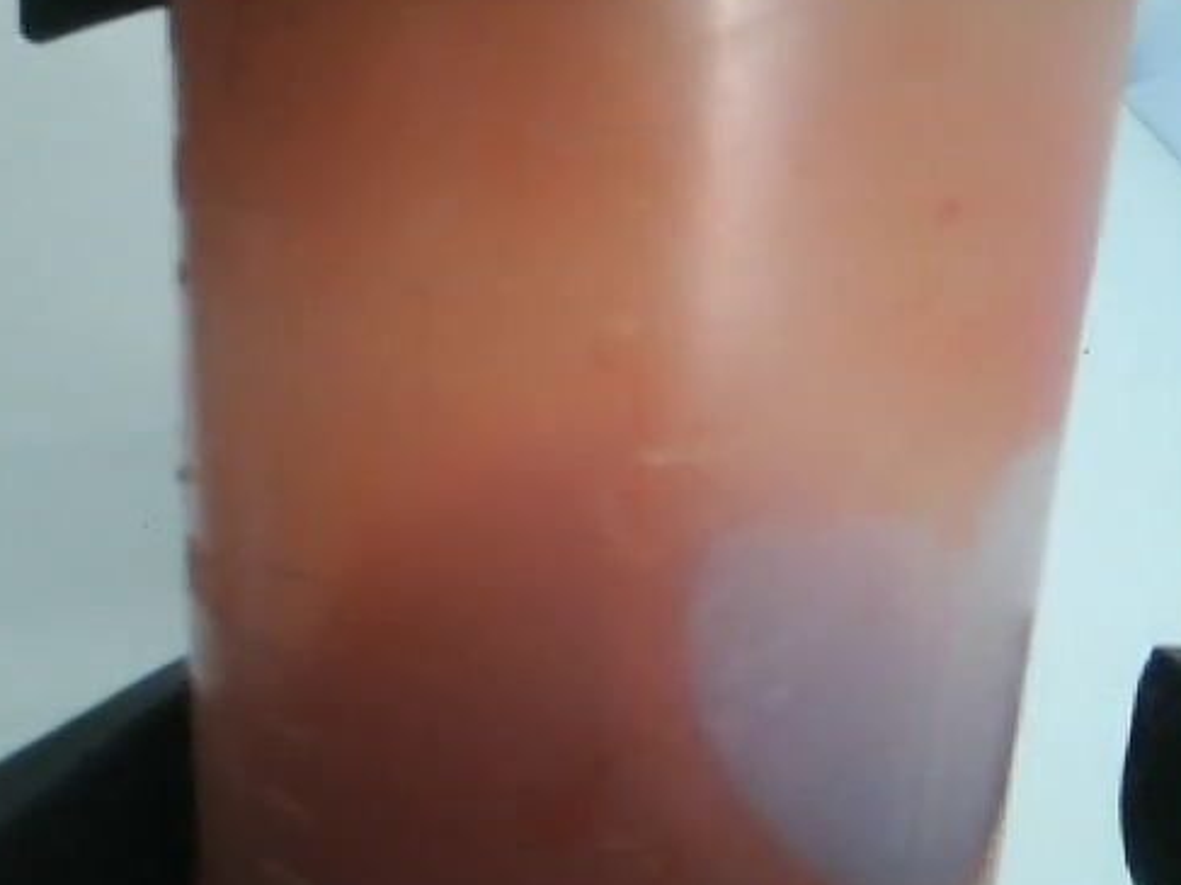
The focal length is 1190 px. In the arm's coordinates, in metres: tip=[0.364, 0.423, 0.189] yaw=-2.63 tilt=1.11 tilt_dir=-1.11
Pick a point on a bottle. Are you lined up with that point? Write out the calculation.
Bottle: pixel (626, 413)
Where the gripper would land if lowered vertically: (684, 796)
Error right in the image ≈ -0.012 m
Error up in the image ≈ -0.008 m, after correcting for the viewing angle (in raw pixels, the point is above the landing spot)
Image right, in the arm's axes = (cos(yaw), sin(yaw)) = (cos(-2.63), sin(-2.63)) = (-0.872, -0.490)
Image up, in the arm's axes = (-sin(yaw), cos(yaw)) = (0.490, -0.872)
Move = error right × image right + error up × image up = -0.012 × (-0.872, -0.490) + (-0.008) × (0.490, -0.872) = (0.007, 0.013) m
Target = tip + move = (0.364, 0.423) + (0.007, 0.013) = (0.371, 0.436) m
Distance to move = √(0.007² + 0.013²) = 0.015 m
Lined up (within 0.02 m)? 0.015 < 0.02, so yes
